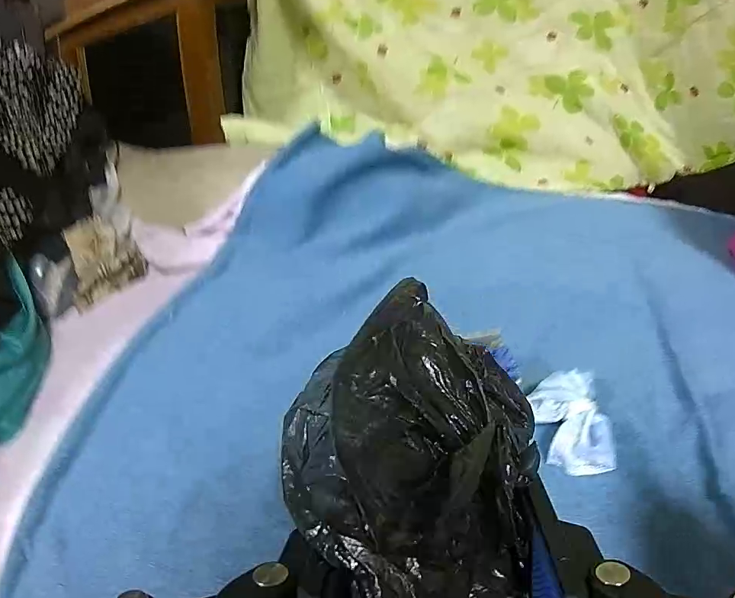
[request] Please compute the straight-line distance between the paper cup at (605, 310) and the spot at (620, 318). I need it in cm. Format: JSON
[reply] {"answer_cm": null}
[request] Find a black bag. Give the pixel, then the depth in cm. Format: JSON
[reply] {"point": [417, 499], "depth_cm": 7.8}
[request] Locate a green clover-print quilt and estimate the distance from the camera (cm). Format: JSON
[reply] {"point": [550, 11], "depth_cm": 78.5}
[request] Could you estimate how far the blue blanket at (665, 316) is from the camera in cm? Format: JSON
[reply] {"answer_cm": 39.1}
